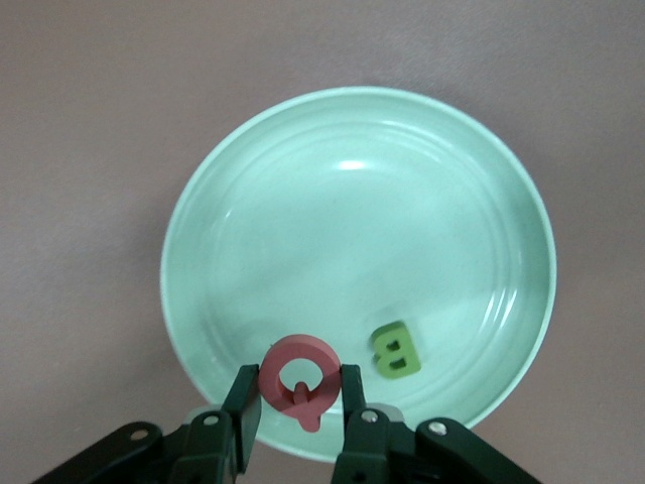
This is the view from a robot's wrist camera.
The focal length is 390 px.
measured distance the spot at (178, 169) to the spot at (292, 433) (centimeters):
16.0
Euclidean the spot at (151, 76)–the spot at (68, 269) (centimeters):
11.9
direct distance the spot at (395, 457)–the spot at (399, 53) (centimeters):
17.9
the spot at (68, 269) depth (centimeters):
22.1
